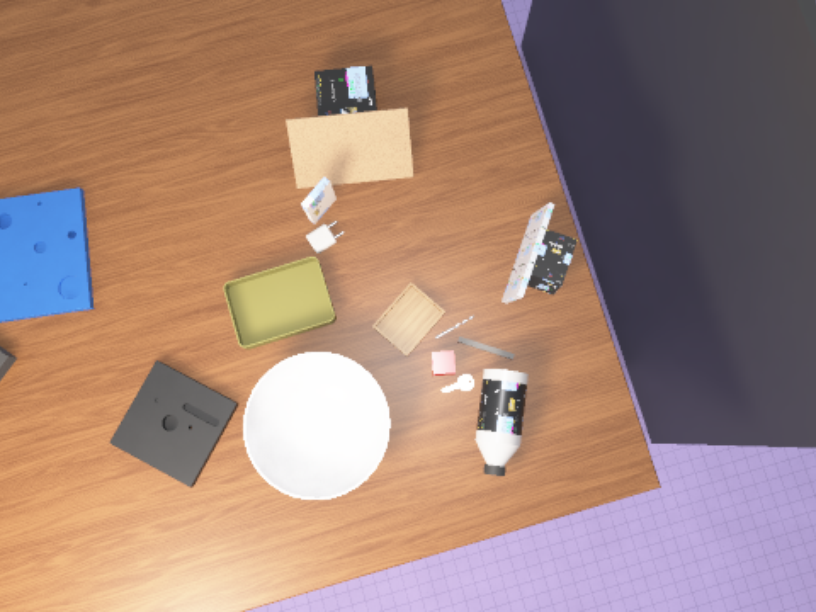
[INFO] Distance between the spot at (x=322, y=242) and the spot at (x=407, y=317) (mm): 166
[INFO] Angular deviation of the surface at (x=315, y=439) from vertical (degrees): 90
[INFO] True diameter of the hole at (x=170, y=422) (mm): 23
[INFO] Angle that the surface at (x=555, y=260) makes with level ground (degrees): 0
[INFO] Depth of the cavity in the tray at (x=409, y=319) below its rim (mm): 8
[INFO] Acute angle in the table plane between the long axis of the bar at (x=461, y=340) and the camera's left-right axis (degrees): 18
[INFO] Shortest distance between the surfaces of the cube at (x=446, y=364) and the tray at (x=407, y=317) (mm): 24
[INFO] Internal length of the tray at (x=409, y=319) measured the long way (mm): 79
